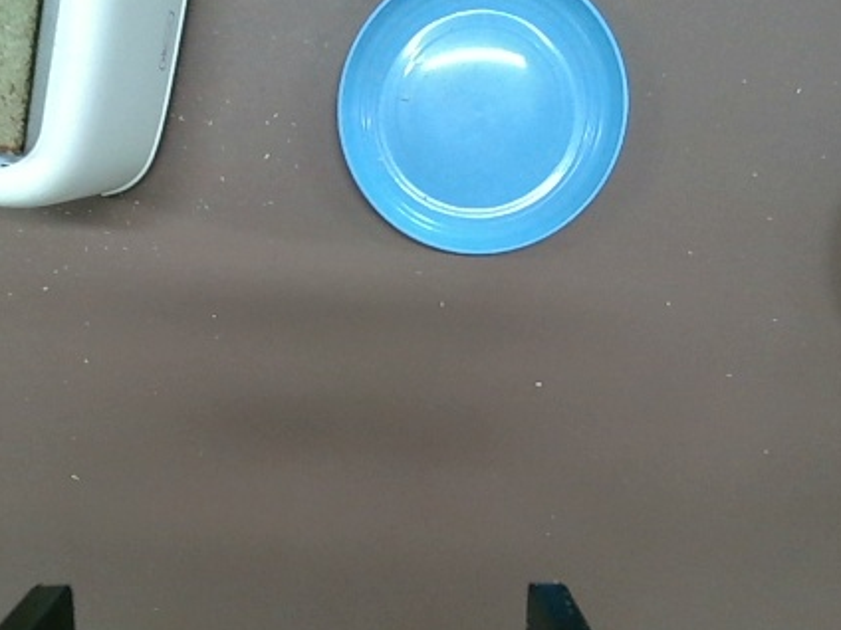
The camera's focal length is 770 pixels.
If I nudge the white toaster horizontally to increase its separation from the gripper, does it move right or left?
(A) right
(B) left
(B) left

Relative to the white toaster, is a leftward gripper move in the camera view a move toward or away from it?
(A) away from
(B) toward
(B) toward

